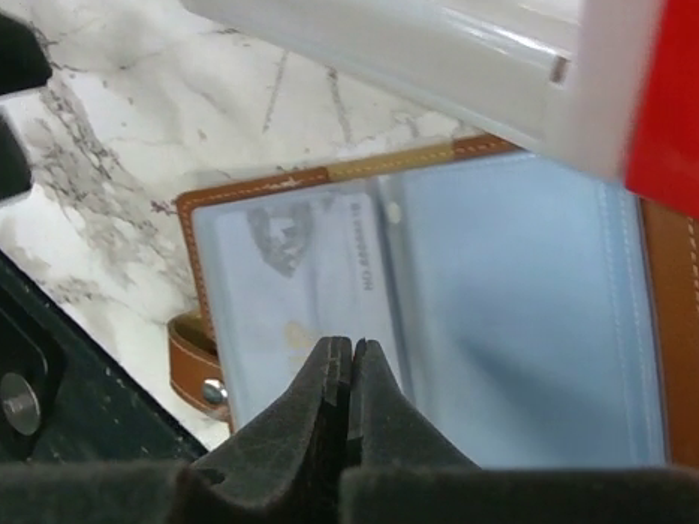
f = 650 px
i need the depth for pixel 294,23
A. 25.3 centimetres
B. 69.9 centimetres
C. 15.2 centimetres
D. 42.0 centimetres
C
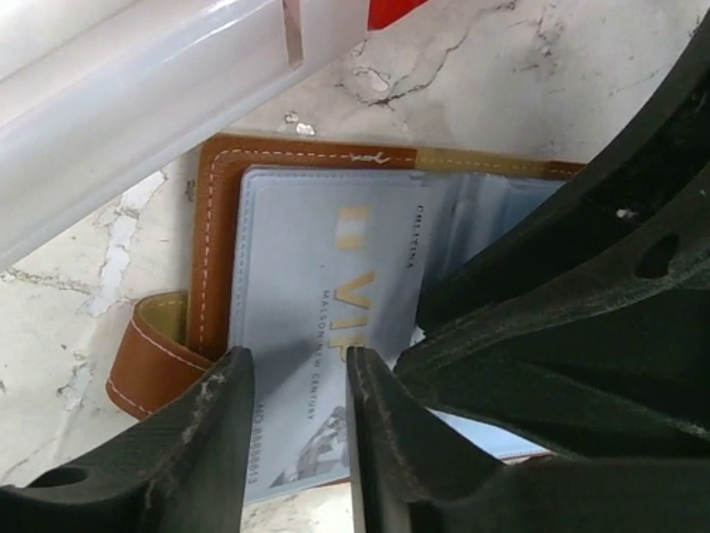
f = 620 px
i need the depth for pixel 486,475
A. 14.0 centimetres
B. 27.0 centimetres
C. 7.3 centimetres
C
